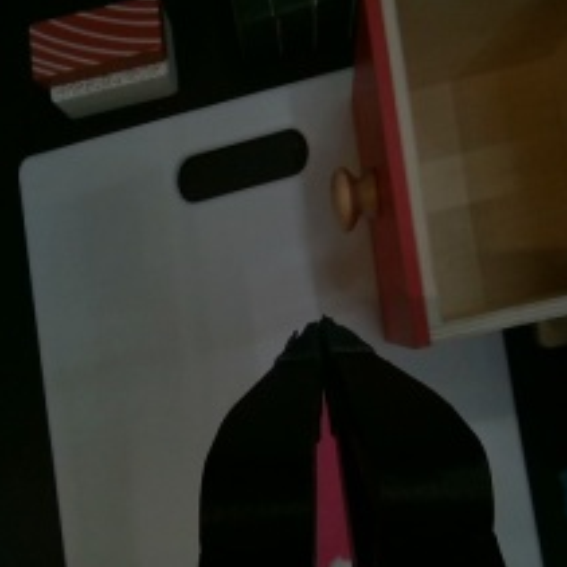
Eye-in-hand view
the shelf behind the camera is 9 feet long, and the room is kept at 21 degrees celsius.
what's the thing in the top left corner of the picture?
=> it's a small block-like object with a red, white-striped top and a pale lower part.
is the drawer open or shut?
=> open
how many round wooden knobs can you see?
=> just one
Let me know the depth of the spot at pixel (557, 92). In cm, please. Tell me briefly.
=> Along the camera's viewing axis, the spot at pixel (557, 92) is 24.1 cm out.
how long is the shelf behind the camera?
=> 9 feet
